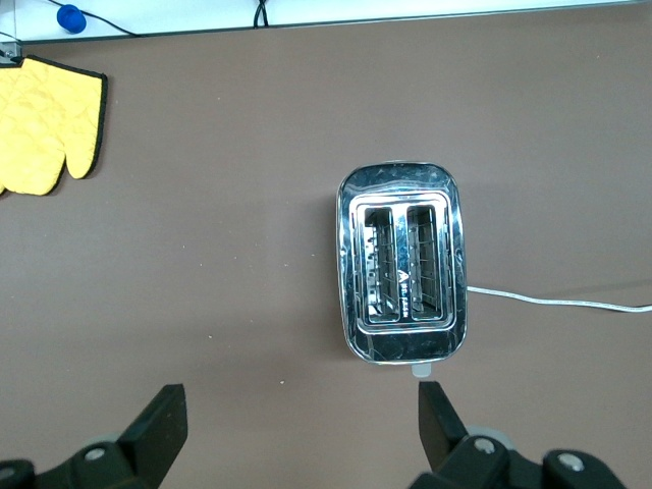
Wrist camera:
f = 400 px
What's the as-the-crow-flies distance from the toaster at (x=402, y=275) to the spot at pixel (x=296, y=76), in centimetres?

Around 39.8 cm.

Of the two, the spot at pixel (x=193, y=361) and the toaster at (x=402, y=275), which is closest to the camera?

That would be the toaster at (x=402, y=275).

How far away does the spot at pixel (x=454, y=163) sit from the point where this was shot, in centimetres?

Roughly 65.7 cm.

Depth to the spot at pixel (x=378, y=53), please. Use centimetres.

66.5 cm from the camera.

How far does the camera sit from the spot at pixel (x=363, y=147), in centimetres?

About 66.1 cm from the camera.

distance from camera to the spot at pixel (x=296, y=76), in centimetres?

It's roughly 66.7 cm from the lens.

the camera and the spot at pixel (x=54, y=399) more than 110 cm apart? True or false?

False

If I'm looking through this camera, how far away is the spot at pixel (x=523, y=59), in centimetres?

About 65.8 cm from the camera.

